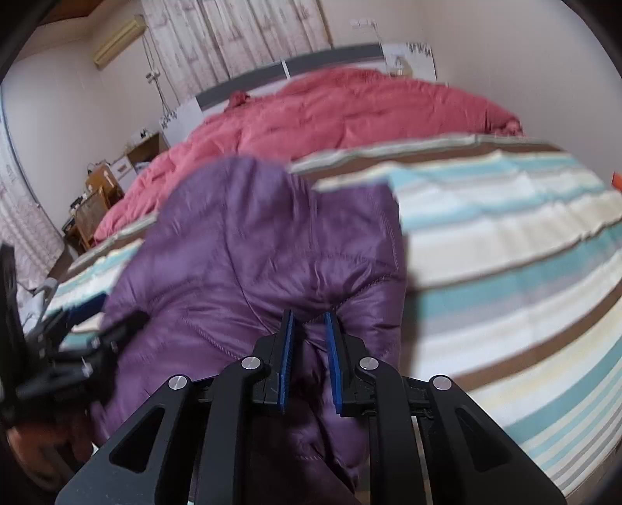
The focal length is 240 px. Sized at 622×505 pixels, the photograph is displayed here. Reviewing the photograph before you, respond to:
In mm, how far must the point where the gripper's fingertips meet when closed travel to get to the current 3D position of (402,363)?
72

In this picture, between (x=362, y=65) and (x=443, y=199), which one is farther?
(x=362, y=65)

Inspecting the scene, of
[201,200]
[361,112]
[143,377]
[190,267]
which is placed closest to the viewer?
[143,377]

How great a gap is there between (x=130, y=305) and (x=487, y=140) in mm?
564

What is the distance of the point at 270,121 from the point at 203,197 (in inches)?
27.63

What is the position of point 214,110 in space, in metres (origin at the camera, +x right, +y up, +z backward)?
(-0.959, 1.477, -1.886)

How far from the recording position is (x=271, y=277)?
0.114 metres

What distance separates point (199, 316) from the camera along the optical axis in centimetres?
10.5

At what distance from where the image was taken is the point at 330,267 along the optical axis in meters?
0.113

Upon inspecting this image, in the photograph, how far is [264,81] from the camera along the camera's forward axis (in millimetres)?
1748

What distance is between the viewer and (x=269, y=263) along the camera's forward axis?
0.392 ft

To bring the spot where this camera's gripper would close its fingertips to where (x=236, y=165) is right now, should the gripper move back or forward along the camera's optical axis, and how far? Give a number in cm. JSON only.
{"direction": "forward", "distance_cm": 3.3}

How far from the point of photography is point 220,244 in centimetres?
12.8

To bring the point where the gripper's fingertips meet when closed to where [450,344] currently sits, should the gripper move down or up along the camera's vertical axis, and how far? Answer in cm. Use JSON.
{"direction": "down", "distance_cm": 2.4}

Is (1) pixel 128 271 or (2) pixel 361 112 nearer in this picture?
(1) pixel 128 271

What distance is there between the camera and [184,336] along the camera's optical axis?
9.7 centimetres

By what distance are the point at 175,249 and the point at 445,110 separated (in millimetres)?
772

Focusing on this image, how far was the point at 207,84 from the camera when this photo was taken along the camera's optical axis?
173.2cm

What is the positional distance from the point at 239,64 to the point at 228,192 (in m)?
2.411

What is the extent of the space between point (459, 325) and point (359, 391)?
0.420 feet

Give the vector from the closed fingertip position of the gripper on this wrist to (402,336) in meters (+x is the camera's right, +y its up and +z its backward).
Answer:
(0.065, -0.020, -0.029)

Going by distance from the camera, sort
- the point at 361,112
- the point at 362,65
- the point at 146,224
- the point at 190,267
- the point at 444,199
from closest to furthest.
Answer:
the point at 190,267 < the point at 444,199 < the point at 146,224 < the point at 361,112 < the point at 362,65

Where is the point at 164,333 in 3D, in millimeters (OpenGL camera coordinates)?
(-75, -38, -101)

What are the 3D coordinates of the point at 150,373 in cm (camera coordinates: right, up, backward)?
(-7.6, -5.4, -8.5)

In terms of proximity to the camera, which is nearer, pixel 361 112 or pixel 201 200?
pixel 201 200

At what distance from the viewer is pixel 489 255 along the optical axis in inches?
7.11

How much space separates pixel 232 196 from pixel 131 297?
0.098m
